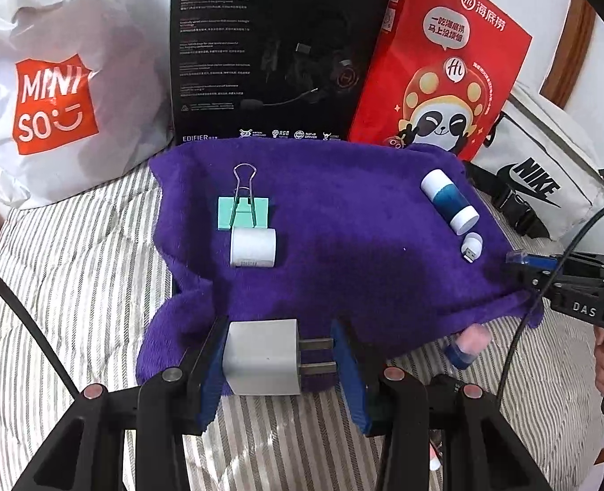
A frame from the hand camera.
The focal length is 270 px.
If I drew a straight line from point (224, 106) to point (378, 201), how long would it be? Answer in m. Around 0.190m
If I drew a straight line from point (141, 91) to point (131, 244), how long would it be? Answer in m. Around 0.143m
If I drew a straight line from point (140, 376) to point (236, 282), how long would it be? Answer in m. Around 0.096m
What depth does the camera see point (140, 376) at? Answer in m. Around 0.132m
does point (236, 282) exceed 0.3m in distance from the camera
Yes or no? No
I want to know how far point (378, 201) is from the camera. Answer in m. Around 0.280m
